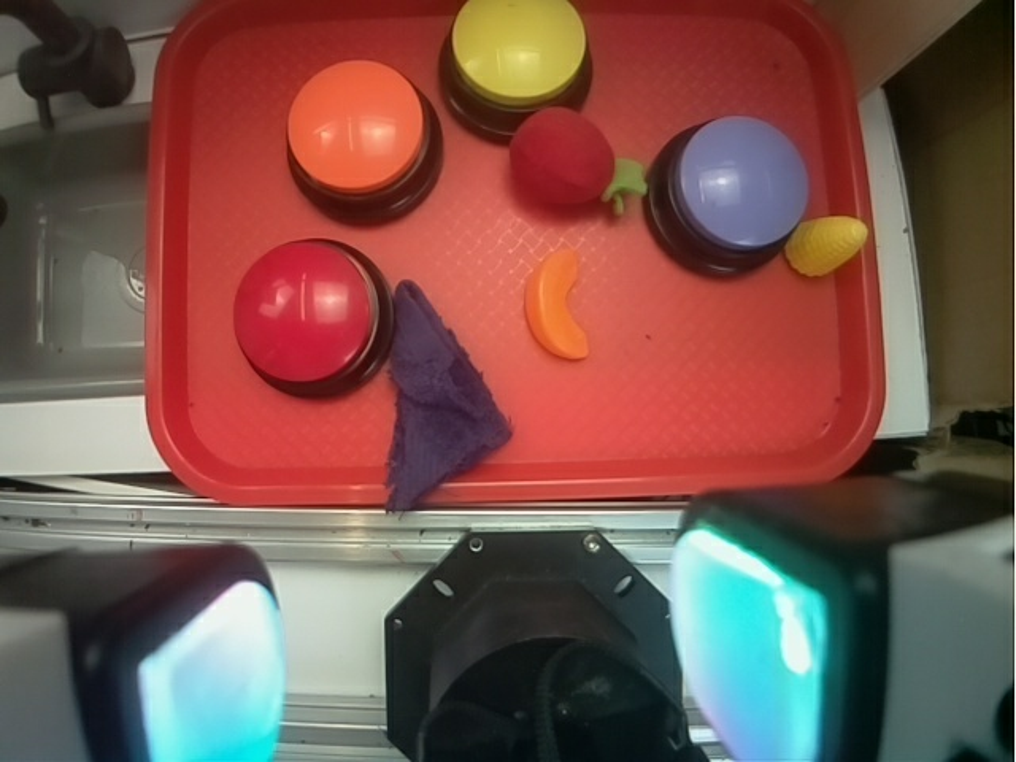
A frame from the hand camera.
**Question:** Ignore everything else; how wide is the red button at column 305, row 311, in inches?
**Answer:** Looks like 3.1 in.

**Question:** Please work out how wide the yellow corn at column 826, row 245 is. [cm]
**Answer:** About 3.9 cm, judging by the image.

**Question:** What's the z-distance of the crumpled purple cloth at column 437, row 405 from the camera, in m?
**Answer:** 0.267 m or so.

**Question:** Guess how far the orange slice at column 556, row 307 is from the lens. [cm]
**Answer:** Around 27.4 cm.

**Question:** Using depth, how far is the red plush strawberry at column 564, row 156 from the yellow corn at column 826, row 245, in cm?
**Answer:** Around 14.9 cm, point to point.

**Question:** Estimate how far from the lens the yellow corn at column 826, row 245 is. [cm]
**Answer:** Close to 26.8 cm.

